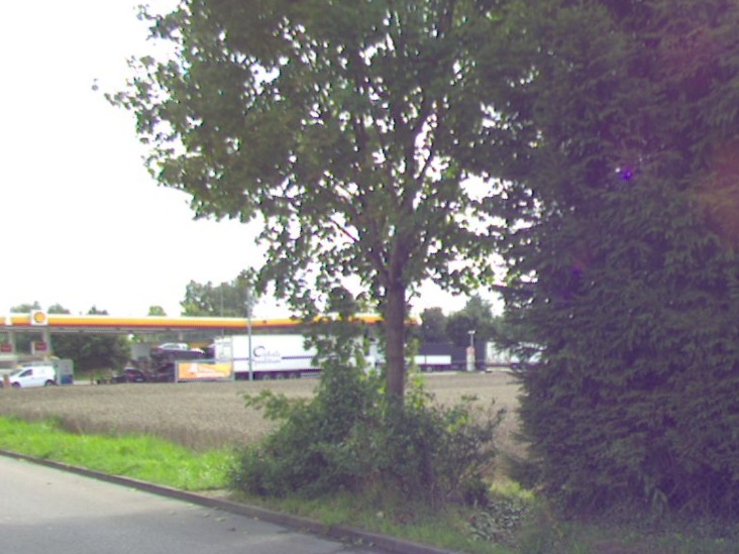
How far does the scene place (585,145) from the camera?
8570 millimetres

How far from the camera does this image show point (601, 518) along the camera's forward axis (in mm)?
9142

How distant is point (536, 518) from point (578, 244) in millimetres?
3095

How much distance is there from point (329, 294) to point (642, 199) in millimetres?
5714

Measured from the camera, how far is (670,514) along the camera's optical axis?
8.69m

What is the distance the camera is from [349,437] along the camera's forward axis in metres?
11.3

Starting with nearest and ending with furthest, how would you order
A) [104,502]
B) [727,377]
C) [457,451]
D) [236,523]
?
[727,377], [457,451], [236,523], [104,502]

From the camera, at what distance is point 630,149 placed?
8.63 meters

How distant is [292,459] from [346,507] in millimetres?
1127

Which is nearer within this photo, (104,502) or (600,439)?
(600,439)

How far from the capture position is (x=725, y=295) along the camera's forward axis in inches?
326

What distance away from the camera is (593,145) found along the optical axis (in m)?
8.72

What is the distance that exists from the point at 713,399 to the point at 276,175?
5.66 metres

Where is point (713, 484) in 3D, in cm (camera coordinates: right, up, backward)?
(306, -180, -859)

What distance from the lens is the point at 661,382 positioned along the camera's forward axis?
867 centimetres

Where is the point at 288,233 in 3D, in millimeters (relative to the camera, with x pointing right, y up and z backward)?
(-1014, 531, -13369)

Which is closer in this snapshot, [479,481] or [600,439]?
[600,439]

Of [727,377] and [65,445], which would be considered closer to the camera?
[727,377]

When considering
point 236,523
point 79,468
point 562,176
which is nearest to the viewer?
point 562,176

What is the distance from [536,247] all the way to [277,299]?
4.03 meters

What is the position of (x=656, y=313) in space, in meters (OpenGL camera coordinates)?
(2.38, -0.28, -8.12)

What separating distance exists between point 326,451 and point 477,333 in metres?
2.01

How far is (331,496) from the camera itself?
11.2 m
